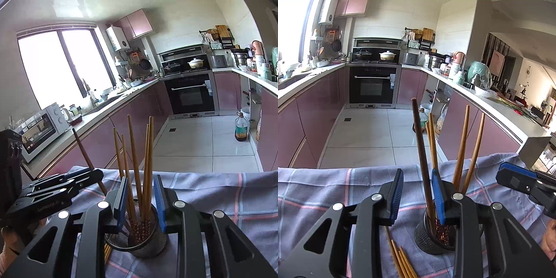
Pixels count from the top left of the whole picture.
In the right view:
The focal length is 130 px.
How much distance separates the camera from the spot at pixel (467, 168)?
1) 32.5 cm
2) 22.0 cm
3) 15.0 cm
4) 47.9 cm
1
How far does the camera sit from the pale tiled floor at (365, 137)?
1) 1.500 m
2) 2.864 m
1
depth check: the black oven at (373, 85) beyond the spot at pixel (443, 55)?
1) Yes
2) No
1
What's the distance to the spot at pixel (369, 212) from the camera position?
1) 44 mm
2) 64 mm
2
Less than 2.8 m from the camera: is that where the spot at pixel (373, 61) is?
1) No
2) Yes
2
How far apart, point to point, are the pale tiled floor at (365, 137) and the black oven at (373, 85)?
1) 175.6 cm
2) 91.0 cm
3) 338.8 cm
2
